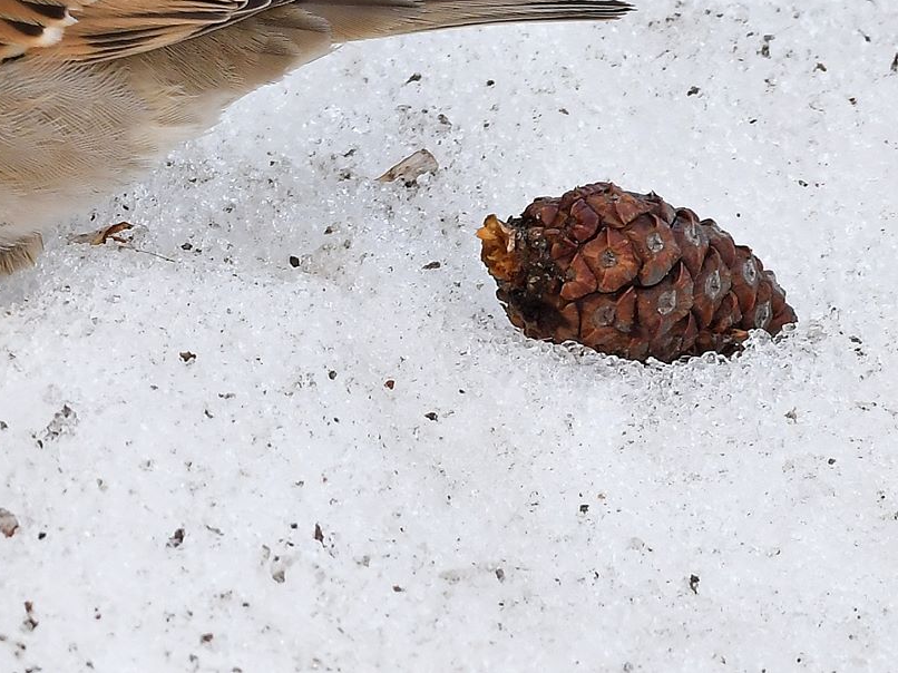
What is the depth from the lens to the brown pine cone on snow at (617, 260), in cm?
318.1
